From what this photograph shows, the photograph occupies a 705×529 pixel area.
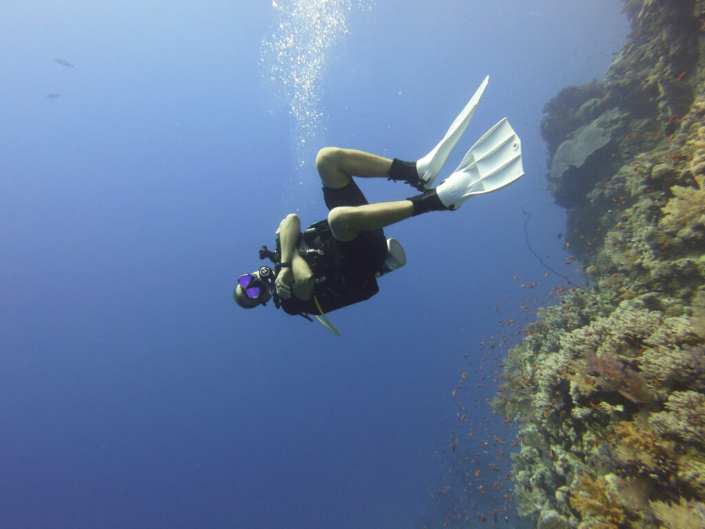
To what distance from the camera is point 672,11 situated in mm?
7809

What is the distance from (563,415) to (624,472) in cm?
122

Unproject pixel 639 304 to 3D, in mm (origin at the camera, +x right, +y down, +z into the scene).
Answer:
(4898, 675, 5090)

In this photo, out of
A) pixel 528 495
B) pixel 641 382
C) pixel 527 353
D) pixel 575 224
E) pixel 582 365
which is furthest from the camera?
pixel 575 224

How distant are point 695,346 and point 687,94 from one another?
9.02 m

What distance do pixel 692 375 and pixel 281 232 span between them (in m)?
4.39

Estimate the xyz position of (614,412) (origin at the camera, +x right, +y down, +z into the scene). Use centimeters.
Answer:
(293, 165, 334)

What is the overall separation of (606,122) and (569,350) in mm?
11984

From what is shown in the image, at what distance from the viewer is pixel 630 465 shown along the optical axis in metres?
2.86

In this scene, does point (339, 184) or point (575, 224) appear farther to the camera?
point (575, 224)

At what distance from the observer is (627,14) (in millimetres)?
12703

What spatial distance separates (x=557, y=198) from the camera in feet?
46.8

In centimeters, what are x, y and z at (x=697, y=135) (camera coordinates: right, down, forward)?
(678, -254, 588)

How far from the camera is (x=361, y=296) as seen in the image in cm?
354

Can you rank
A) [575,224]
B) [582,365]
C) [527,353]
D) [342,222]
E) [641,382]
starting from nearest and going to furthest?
[342,222]
[641,382]
[582,365]
[527,353]
[575,224]

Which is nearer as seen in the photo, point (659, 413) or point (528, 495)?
point (659, 413)

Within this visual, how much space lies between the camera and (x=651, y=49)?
960 centimetres

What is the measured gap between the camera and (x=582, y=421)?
3.79m

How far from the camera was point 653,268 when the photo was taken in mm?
5262

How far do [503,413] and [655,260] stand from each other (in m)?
4.77

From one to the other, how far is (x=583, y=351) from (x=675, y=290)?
7.60ft

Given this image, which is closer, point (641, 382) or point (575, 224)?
point (641, 382)

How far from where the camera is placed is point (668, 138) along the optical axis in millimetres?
8016
